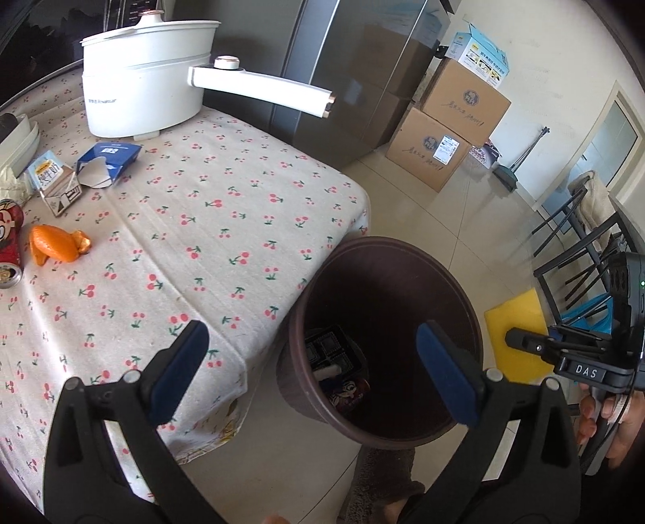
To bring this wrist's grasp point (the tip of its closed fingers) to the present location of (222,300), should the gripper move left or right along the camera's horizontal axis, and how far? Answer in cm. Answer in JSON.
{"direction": "left", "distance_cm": 6.7}

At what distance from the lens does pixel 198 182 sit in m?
0.251

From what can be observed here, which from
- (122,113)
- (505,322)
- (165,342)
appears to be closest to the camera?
(165,342)

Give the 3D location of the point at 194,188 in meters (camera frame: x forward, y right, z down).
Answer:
(0.244, -0.129, -0.072)

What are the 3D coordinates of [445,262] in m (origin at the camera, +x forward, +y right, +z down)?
(0.785, 0.470, 0.031)

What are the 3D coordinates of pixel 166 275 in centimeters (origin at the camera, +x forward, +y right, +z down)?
(17.4, -11.7, 1.7)

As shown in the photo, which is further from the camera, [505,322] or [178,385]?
[505,322]

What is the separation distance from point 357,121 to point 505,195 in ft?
5.957

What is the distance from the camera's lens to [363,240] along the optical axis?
0.302 metres

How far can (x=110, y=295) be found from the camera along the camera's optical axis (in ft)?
0.482

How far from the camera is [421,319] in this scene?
14.29 inches

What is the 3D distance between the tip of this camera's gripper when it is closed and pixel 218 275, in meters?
0.097

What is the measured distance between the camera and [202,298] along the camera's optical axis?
0.172 m

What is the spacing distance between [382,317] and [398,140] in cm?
91.1

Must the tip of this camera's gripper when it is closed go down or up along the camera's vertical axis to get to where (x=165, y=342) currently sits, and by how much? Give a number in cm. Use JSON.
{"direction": "down", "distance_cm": 2.7}

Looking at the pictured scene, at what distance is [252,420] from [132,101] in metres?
0.551

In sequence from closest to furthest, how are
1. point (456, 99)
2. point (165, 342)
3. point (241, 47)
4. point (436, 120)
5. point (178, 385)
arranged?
point (178, 385), point (165, 342), point (241, 47), point (456, 99), point (436, 120)

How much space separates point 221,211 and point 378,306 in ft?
0.993

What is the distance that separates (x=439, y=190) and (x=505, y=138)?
5.315 ft

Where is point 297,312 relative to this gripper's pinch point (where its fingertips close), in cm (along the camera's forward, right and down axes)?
(9.1, -1.3, 1.9)

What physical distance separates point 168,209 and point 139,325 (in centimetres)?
12.2

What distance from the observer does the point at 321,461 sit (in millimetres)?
355

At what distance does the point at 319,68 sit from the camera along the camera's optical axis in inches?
14.00

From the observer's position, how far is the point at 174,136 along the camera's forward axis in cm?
29.9

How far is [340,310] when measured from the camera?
459mm

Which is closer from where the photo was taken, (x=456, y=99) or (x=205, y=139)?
(x=205, y=139)

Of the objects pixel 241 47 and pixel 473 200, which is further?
pixel 473 200
